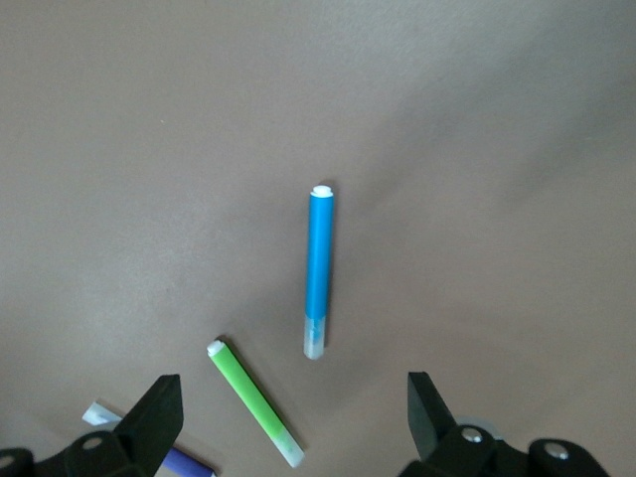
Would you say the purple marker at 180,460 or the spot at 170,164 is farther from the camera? The purple marker at 180,460.
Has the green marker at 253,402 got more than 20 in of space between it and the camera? No.
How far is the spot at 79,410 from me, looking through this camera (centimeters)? 35.0 cm.
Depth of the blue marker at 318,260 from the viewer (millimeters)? 273 mm.
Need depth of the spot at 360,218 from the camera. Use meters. 0.273 m.
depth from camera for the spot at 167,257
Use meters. 0.295 m.
